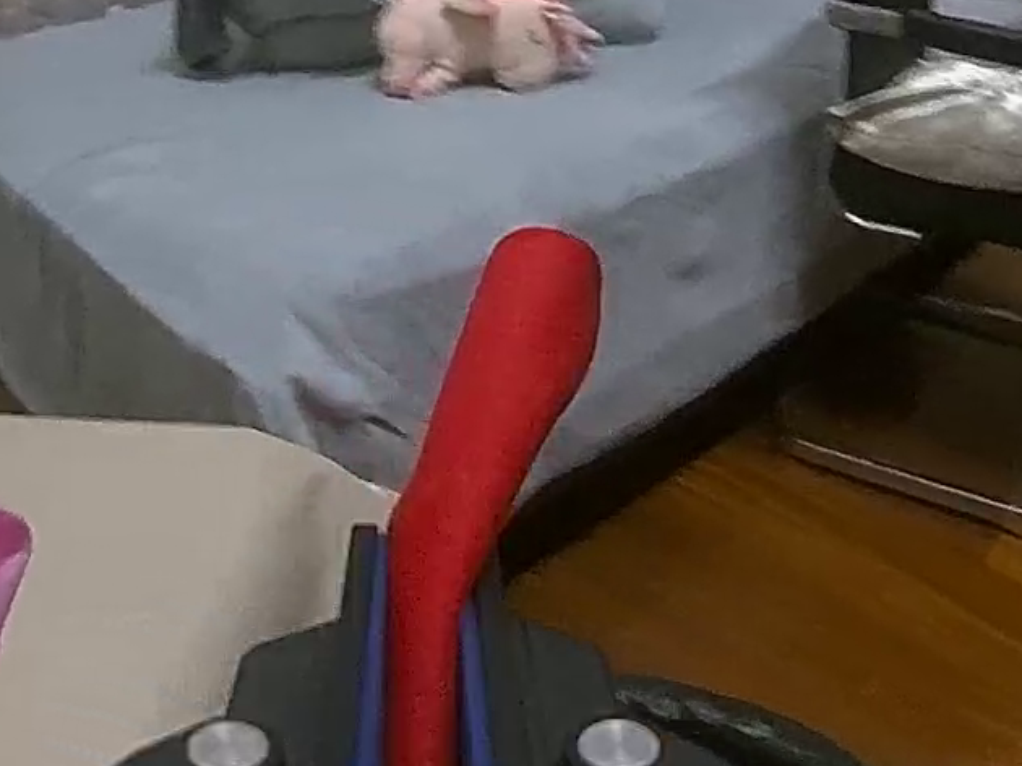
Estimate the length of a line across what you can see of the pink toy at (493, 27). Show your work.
Actual size ≈ 30.2 cm
Edges: (377, 27), (591, 27)
Size in the image = 591 - 377 = 214 px
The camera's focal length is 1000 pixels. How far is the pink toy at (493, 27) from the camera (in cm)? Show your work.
Depth = focal length · actual size / size in the image = 1000 · 30.2 / 214 = 141.1 cm
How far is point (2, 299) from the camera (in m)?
1.54
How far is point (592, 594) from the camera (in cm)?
113.2
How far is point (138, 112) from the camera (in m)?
1.51
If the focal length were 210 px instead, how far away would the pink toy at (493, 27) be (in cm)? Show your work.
Depth = focal length · actual size / size in the image = 210 · 30.2 / 214 = 29.6 cm
